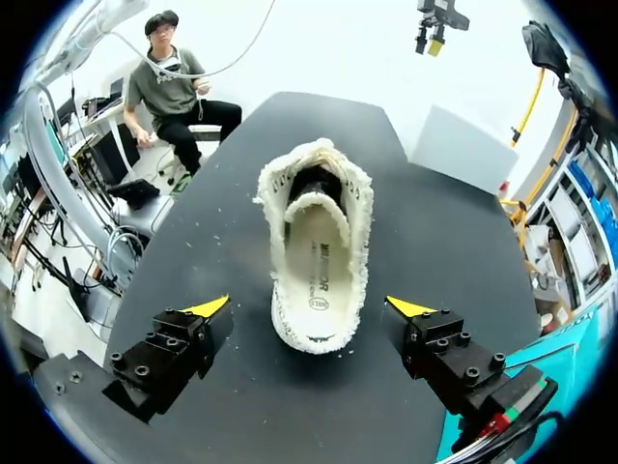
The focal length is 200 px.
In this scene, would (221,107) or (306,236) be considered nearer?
(306,236)

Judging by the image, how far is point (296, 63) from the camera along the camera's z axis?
1.14m

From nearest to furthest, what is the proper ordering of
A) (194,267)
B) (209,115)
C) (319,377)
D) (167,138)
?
(319,377)
(194,267)
(167,138)
(209,115)

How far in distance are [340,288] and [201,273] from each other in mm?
146

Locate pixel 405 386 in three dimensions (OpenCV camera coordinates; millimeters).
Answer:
(94, 154, 141)

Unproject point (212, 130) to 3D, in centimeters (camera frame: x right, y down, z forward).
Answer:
(-91.6, -93.3, 161.4)

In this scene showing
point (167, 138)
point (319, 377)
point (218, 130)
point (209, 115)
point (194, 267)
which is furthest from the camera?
point (218, 130)

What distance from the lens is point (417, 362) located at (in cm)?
6.0

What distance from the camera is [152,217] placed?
741 mm

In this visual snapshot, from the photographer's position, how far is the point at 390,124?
0.50m

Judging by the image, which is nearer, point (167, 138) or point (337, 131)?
point (337, 131)

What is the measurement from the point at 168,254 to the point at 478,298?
0.41 meters

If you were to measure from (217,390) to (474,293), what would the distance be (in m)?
0.33

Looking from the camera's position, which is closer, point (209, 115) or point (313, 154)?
point (313, 154)

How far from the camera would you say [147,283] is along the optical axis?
0.579 feet

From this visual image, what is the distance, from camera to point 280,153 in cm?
34.2

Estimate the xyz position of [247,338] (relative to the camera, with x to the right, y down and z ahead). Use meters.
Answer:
(-0.057, 0.100, 0.163)

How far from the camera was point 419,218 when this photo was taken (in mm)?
280

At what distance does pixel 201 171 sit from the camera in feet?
0.97

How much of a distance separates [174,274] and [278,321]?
13.6cm

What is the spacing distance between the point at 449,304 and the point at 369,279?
0.378 ft

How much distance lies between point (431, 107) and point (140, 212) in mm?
1169

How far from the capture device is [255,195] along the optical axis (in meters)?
0.27
